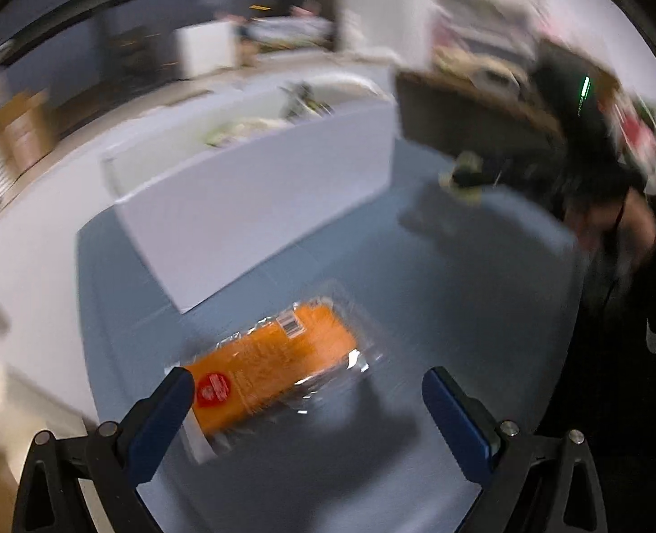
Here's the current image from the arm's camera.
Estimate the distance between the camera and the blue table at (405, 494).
approx. 4.8 inches
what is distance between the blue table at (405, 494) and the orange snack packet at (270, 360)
approx. 5.1 inches
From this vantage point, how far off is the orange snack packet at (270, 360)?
approx. 7.0 inches
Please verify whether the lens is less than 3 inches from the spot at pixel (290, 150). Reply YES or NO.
NO
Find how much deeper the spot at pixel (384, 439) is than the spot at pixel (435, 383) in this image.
approx. 2.1 inches
